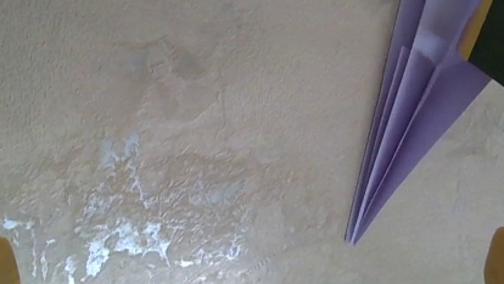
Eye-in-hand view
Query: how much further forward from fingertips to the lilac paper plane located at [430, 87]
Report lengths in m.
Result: approx. 0.151 m
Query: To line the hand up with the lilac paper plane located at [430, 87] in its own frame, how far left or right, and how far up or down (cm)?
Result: 9.6 cm to the right, 4.0 cm down
